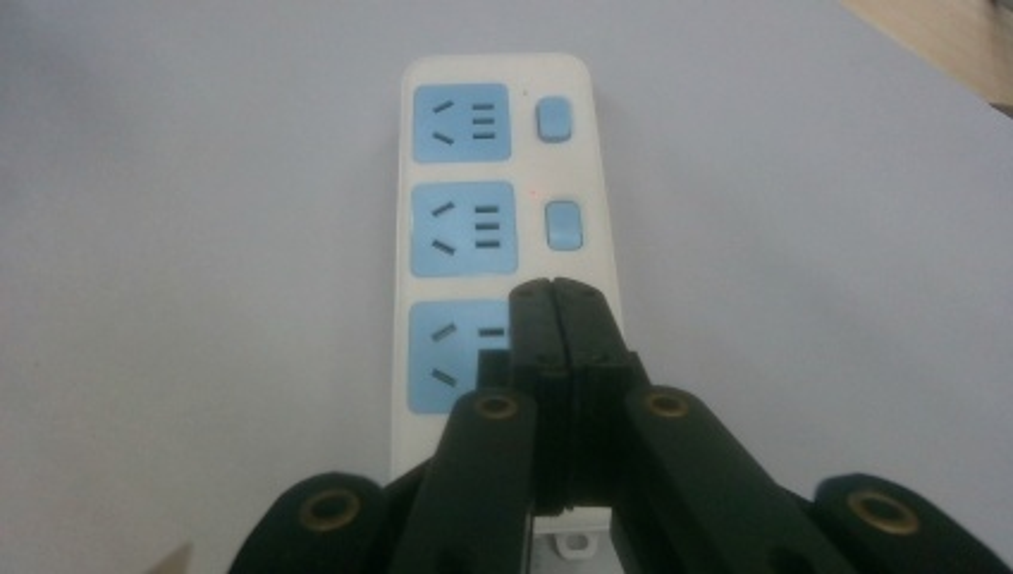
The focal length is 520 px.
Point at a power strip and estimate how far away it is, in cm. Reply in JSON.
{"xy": [505, 226], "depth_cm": 17.2}
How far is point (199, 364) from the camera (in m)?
0.181
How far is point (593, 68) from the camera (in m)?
0.231
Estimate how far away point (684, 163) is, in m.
0.216
